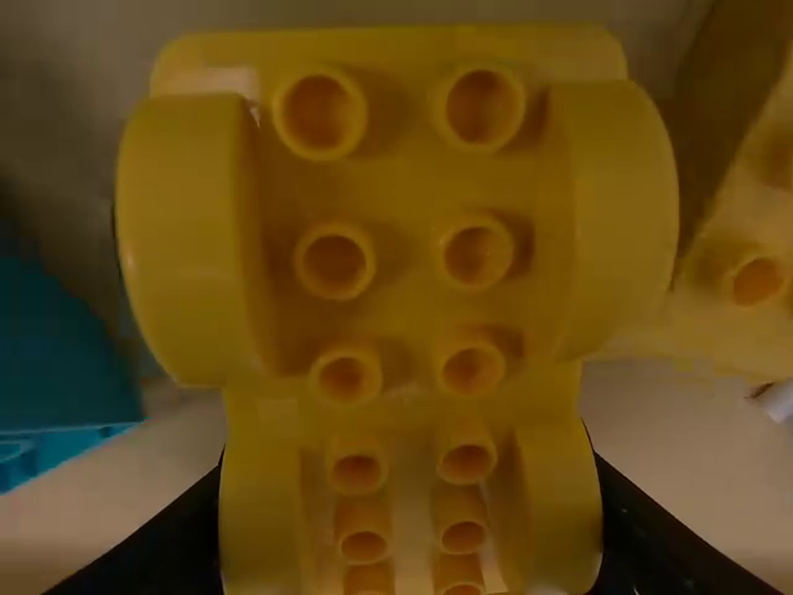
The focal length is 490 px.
the teal brick at (x=62, y=358) lateral side: left
the teal brick at (x=62, y=358) offset above or below gripper aim (wrist camera): 33 mm up
